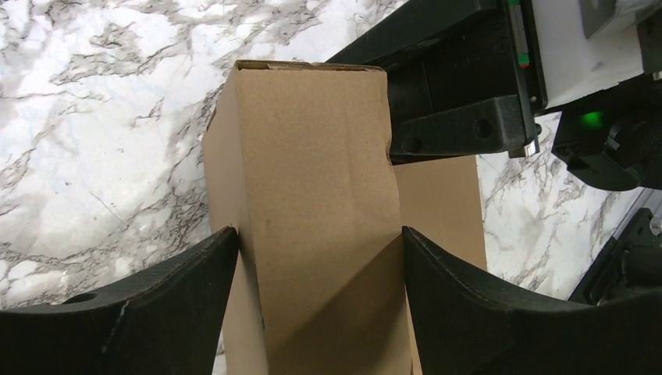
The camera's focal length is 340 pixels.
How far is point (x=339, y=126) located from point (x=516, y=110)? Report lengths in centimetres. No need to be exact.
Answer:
7 centimetres
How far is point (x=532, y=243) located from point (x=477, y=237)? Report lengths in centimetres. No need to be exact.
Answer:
10 centimetres
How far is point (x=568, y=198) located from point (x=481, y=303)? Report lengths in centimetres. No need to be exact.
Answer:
50 centimetres
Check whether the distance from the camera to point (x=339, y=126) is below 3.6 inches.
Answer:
no
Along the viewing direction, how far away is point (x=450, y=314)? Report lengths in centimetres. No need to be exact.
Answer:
9 centimetres
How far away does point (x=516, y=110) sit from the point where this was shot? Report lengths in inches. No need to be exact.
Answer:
5 inches
